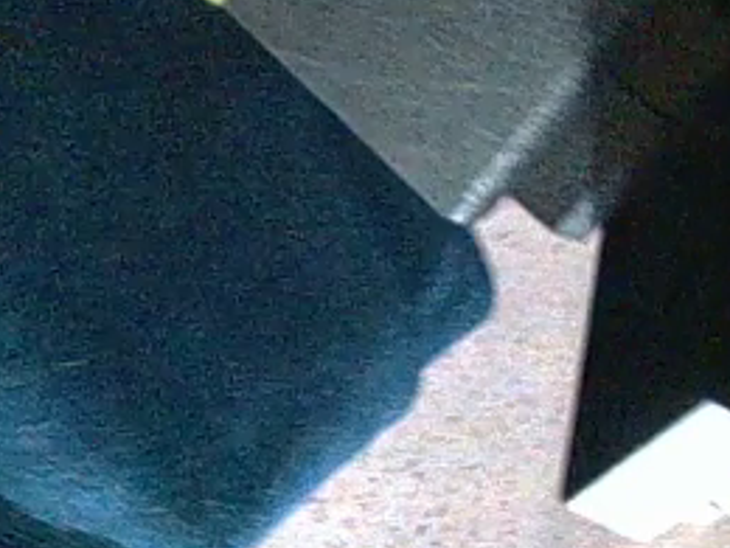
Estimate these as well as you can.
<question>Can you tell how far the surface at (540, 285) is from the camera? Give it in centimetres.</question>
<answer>Depth: 33 centimetres.</answer>
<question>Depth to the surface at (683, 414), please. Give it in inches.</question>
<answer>3 inches, roughly.</answer>
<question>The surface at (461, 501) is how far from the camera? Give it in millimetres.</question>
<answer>Estimated at 332 millimetres.</answer>
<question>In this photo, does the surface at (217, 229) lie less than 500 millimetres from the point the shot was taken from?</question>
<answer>yes</answer>
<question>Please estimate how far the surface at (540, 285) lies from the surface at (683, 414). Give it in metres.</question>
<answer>My estimate is 0.24 metres.</answer>
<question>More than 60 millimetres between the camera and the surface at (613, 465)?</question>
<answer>yes</answer>
